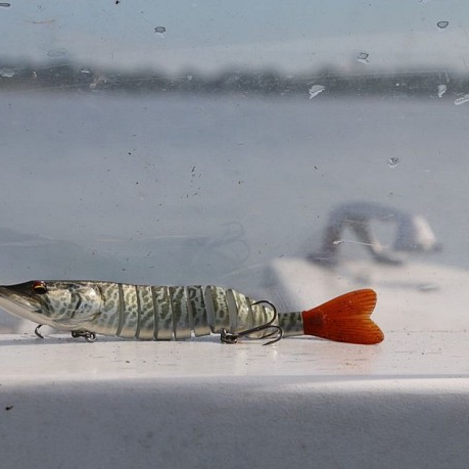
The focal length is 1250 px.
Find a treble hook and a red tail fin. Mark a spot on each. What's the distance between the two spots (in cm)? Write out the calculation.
Treble hook: pixel (255, 329), depth ≈ 43.5 cm
Red tail fin: pixel (345, 319), depth ≈ 44.2 cm
Offset across the image ≈ 3.2 cm
Depth offset = 44.2 − 43.5 = 0.7 cm
Total distance = √(offset across the image² + depth offset²) = √(3.2² + 0.7²) = 3.3 cm
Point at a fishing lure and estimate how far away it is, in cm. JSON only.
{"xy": [180, 312], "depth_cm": 43.4}
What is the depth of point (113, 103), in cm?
50.1
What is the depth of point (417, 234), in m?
0.51
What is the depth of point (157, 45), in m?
0.50
